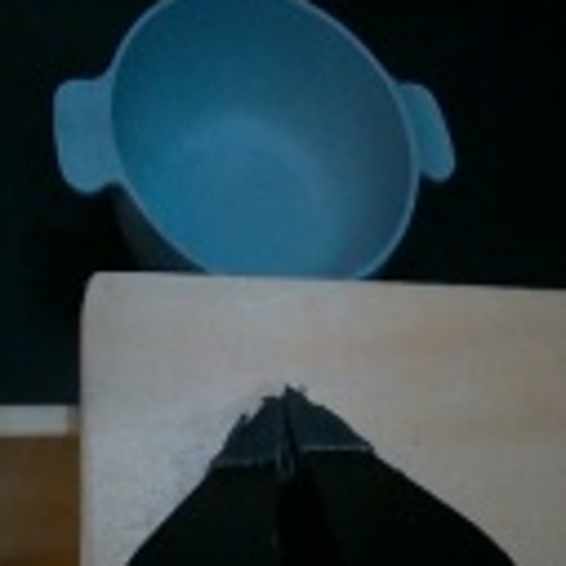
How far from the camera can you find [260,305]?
0.493 ft

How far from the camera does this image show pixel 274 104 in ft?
1.30

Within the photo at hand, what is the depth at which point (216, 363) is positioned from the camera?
14.1 centimetres

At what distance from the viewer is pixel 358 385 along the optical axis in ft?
0.48

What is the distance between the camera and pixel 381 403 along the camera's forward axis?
0.480ft
